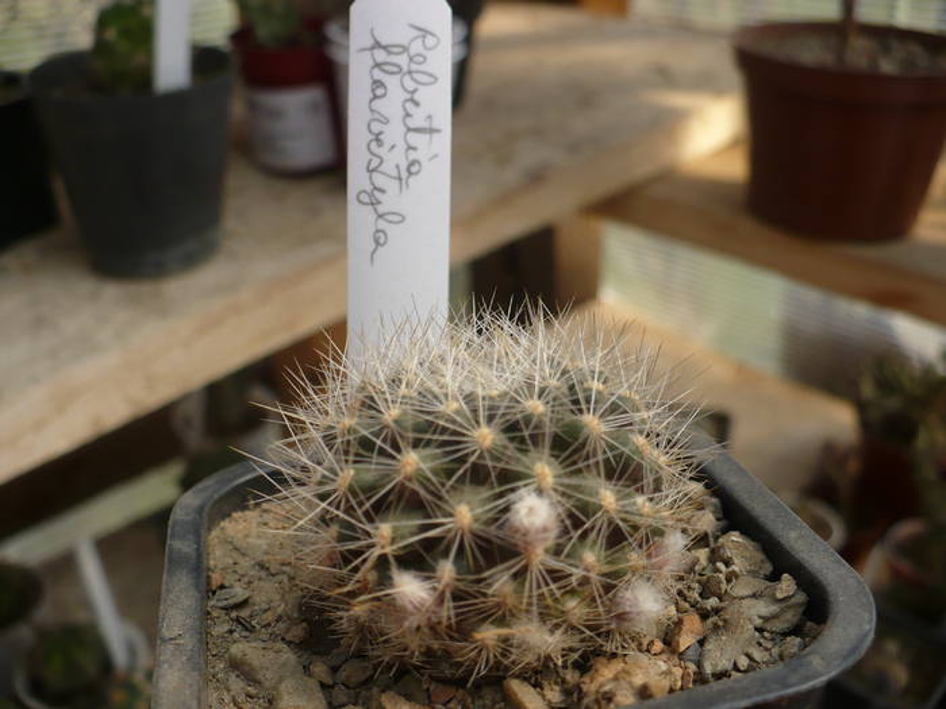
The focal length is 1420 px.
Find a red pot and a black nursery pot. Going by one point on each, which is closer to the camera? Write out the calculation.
Red pot: at (289, 104), depth ≈ 56.1 cm
Black nursery pot: at (141, 164), depth ≈ 47.9 cm
Comparison: 47.9 < 56.1
Closer: black nursery pot
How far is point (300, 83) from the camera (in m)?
0.560
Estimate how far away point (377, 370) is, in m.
0.329
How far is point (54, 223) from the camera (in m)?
0.537
